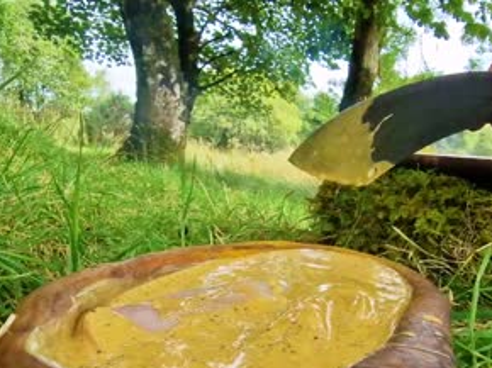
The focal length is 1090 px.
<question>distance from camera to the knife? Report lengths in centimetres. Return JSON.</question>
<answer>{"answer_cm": 77.1}</answer>
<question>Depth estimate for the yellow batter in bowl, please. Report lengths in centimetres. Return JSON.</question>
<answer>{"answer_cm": 60.2}</answer>
